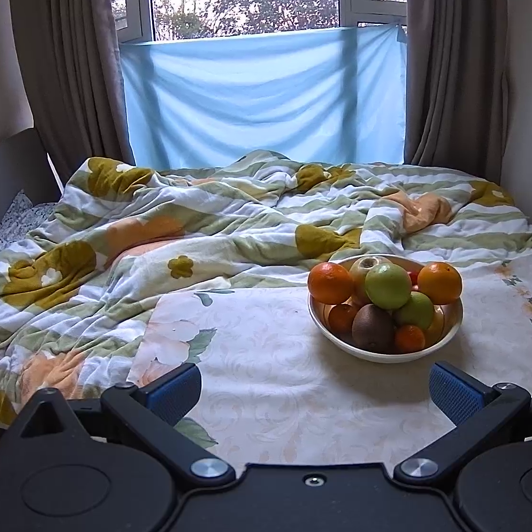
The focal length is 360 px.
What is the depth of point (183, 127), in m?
1.466
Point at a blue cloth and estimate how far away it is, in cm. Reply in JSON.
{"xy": [315, 95], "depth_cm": 142.9}
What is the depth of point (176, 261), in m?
0.831
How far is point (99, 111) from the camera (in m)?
1.180
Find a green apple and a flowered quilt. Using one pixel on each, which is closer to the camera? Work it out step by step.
Green apple: pixel (386, 281), depth: about 39.5 cm
Flowered quilt: pixel (61, 308), depth: about 76.2 cm
Compare the depths: 39.5 < 76.2
Answer: green apple
